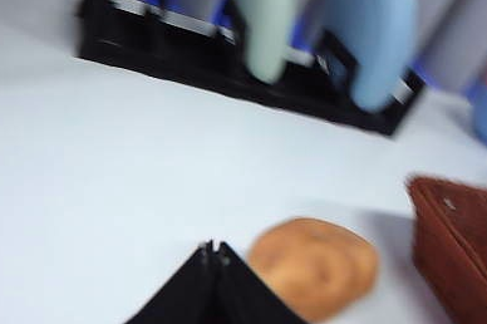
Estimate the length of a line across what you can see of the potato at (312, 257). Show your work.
Real size ≈ 6.6 cm
Edges: (279, 224), (357, 302)
Apparent size = √((357 - 279)² + (302 - 224)²) = 110 px
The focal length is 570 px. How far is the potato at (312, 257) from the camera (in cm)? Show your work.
Depth = focal length · real size / apparent size = 570 · 6.6 / 110 = 34.2 cm
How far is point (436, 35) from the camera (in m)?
0.988
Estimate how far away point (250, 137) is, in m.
0.572
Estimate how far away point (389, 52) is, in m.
0.619
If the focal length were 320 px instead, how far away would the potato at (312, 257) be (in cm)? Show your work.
Depth = focal length · real size / apparent size = 320 · 6.6 / 110 = 19.2 cm
